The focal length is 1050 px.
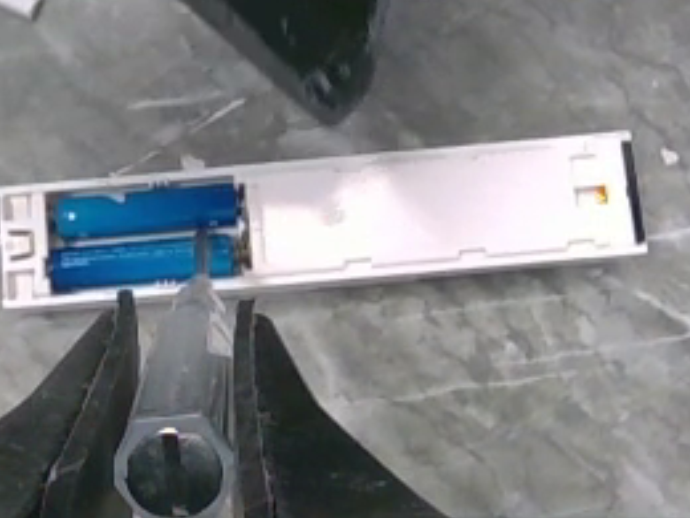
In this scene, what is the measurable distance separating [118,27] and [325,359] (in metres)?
0.10

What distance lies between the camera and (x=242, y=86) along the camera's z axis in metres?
0.27

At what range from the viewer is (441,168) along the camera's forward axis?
0.813ft

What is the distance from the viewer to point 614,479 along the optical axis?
0.27 metres

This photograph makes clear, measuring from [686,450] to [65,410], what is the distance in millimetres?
200

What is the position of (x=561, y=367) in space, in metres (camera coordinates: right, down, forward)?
(0.053, 0.027, 0.267)

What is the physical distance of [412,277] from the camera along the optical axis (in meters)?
0.25

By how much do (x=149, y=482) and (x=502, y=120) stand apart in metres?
0.19

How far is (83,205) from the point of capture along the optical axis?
24.1 cm

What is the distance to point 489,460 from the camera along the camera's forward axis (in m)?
0.26

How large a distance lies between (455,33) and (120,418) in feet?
0.62

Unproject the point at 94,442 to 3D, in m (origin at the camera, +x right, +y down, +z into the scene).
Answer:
(-0.023, 0.017, 0.095)

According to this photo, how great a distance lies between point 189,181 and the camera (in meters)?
0.25

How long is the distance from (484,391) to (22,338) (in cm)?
11.6

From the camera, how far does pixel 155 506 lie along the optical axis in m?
0.11

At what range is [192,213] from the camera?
24.2cm

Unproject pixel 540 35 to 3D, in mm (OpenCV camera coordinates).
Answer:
(50, -58, 277)
